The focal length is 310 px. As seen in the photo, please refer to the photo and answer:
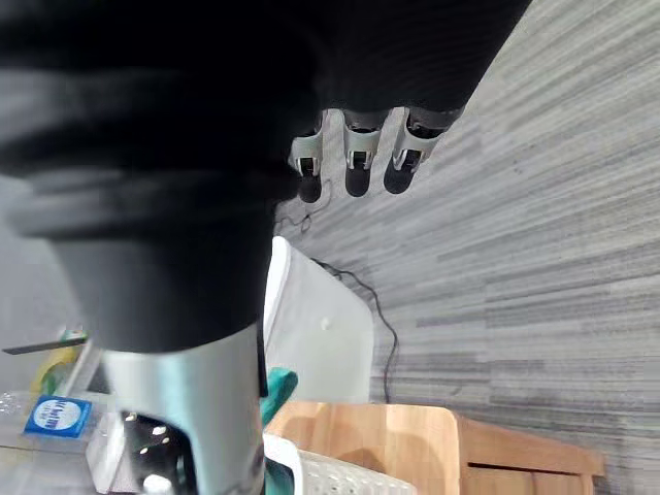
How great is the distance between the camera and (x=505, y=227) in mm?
780

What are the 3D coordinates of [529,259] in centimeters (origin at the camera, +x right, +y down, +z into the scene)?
(47.5, 0.0, 71.8)

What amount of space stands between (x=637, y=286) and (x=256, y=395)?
29.87 inches

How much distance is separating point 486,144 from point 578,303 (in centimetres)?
51.0

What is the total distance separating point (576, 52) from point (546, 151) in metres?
0.289

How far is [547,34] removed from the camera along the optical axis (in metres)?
0.877

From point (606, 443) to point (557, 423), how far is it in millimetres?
78

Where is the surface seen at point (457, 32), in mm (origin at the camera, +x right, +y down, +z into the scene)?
(27, -46, 63)

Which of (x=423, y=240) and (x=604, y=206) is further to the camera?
(x=423, y=240)

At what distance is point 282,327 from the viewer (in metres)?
0.864

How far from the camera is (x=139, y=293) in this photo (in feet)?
0.198

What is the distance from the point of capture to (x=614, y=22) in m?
0.744

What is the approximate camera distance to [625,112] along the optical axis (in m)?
0.665

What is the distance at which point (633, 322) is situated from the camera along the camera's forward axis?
550mm

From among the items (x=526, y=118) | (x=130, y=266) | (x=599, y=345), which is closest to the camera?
(x=130, y=266)

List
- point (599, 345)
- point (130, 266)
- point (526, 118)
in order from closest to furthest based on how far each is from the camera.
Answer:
point (130, 266) → point (599, 345) → point (526, 118)

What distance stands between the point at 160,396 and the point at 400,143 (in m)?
0.124

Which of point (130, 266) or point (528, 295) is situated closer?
point (130, 266)

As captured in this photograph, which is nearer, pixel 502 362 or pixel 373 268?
pixel 502 362

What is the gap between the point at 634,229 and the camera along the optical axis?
23.41 inches

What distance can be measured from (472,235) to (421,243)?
163 mm

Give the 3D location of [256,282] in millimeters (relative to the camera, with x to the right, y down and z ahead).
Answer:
(-16, 5, 74)

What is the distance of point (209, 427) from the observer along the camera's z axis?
0.238 feet
